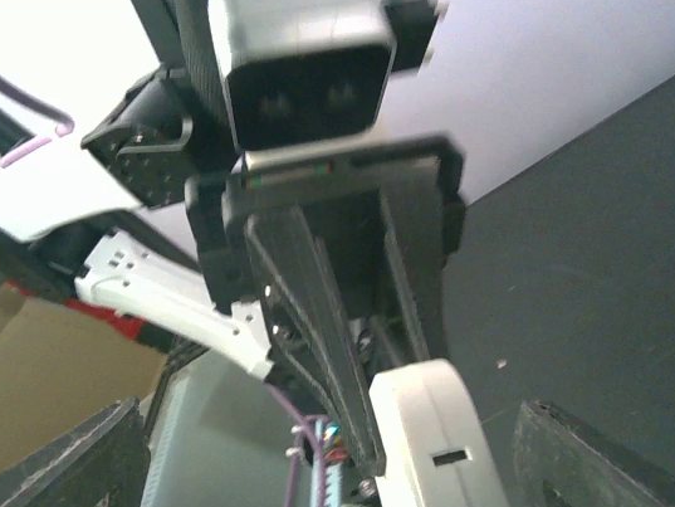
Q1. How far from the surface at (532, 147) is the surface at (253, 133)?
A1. 63 cm

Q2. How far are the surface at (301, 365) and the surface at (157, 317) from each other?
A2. 31 cm

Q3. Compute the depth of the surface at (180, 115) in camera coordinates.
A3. 25 cm

